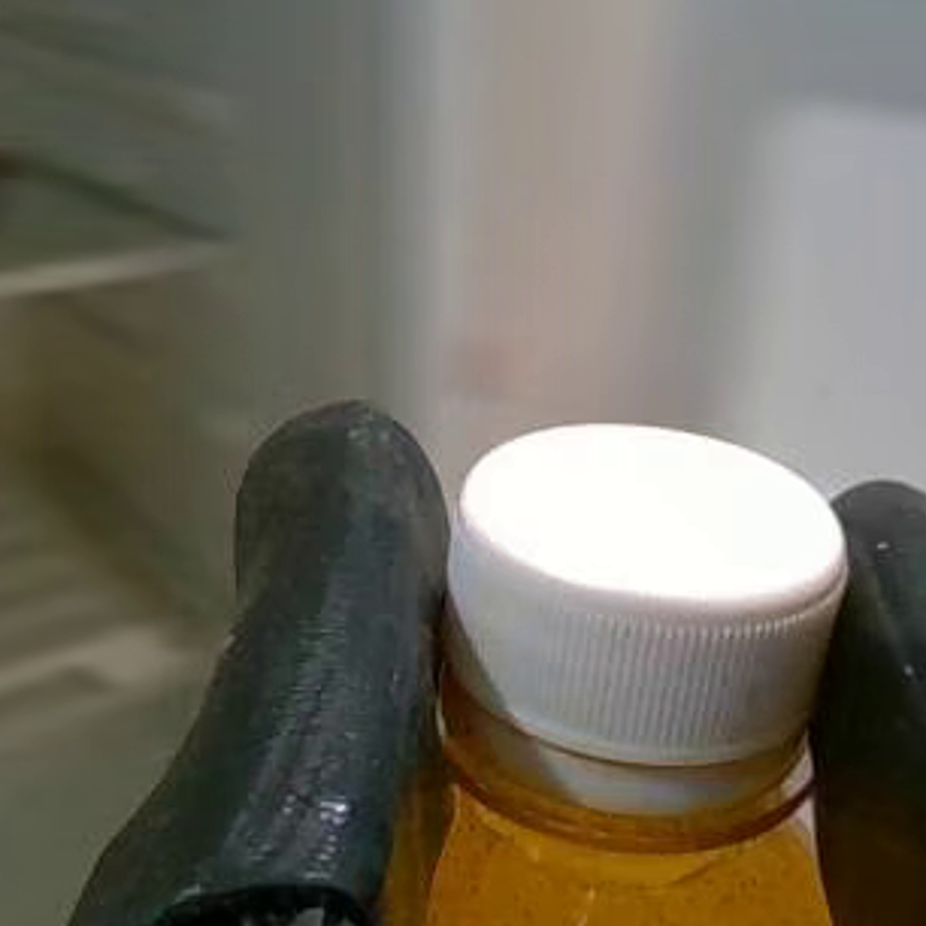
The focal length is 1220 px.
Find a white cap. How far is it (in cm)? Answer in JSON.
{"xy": [649, 576], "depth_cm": 7.6}
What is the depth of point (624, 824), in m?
0.081
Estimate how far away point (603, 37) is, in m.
0.293
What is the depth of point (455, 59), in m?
0.264
